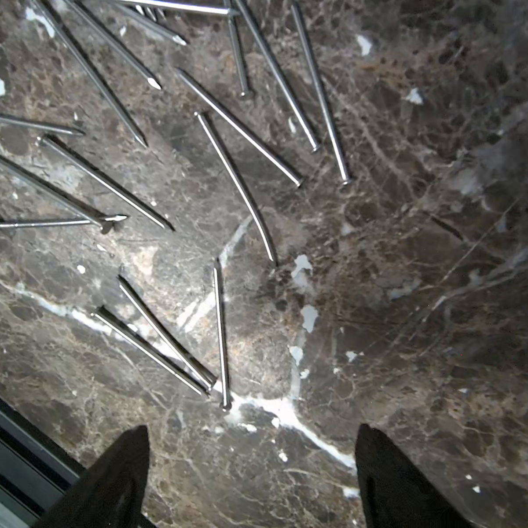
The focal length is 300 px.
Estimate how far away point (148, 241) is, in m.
0.149
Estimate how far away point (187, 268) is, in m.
0.149
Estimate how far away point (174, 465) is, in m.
0.174
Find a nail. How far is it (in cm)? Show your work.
Pixel: (189, 81)
Opposite edges: (176, 69), (301, 183)
Apparent size = √((301 − 176)² + (183 − 69)²) = 169 px
Actual size ≈ 7.2 cm
Depth = focal length × actual size / apparent size = 300 × 7.2 / 169 = 12.8 cm
